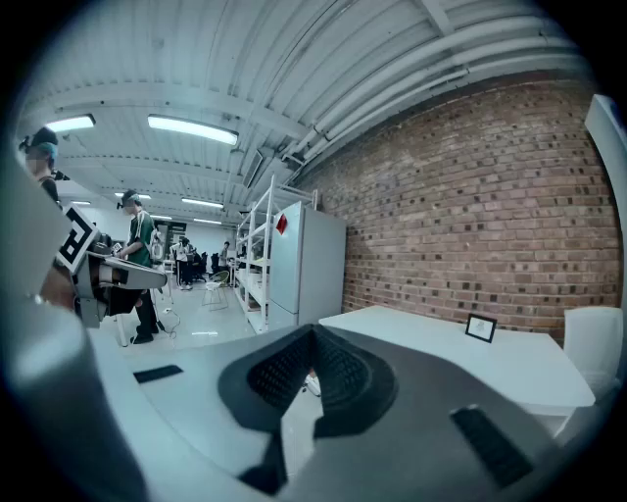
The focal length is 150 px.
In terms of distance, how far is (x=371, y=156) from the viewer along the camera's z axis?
1300 millimetres

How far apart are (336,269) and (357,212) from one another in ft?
1.989

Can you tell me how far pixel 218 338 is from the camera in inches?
63.06

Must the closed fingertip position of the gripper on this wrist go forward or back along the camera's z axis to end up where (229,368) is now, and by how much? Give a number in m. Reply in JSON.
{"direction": "back", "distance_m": 0.060}

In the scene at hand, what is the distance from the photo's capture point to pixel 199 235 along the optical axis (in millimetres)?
4380

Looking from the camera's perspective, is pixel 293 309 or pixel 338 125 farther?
pixel 338 125

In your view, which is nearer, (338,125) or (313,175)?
(338,125)

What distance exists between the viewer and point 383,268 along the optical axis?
1143mm

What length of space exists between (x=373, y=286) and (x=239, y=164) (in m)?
3.294

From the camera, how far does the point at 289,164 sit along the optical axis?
7.255 ft

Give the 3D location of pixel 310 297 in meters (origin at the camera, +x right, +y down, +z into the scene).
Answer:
(-0.025, 0.367, 1.149)

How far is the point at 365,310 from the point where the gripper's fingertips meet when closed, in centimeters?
106.3

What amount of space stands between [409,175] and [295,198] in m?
1.313

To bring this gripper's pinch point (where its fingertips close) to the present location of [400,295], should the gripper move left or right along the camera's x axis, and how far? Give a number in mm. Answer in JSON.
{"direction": "right", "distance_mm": 665}

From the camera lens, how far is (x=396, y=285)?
3.393ft

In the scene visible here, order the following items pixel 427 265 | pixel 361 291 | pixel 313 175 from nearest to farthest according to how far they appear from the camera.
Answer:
pixel 427 265
pixel 361 291
pixel 313 175

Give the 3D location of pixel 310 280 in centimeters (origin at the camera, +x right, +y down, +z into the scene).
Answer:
(-2.5, 23.1, 114.8)

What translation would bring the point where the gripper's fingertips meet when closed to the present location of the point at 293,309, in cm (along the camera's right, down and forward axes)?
(-14.0, 37.6, 94.2)

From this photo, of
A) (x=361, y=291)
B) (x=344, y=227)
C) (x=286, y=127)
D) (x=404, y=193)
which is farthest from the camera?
(x=286, y=127)

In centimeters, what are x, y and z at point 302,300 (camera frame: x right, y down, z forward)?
(-8.5, 37.6, 110.1)

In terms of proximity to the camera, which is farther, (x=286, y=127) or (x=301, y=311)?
(x=286, y=127)

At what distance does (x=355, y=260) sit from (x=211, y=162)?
11.145 feet

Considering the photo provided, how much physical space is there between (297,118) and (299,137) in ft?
0.935

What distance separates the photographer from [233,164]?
262.1 cm

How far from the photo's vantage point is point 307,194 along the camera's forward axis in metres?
1.847

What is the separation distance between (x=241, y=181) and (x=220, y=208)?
1.606m

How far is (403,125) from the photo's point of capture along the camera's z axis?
1.004 metres
